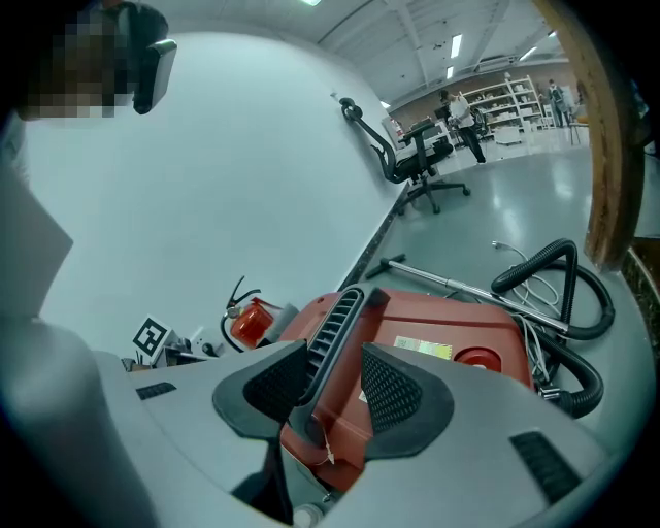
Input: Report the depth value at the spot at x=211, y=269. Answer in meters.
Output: 0.444 meters
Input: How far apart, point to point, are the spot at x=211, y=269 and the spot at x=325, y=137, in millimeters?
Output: 1035 millimeters
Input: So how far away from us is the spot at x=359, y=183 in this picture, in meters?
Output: 1.081 meters
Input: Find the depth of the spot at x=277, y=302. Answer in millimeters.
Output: 598 millimeters
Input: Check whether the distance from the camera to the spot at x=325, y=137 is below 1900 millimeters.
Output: Yes
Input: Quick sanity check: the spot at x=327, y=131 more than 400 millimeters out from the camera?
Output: Yes
